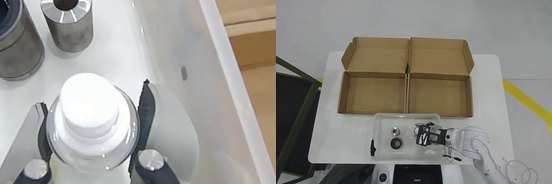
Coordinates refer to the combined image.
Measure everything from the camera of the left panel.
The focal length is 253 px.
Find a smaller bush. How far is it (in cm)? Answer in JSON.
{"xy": [68, 15], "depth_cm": 18.0}
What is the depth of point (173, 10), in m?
0.166
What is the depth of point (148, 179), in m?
0.084
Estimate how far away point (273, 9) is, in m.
0.162
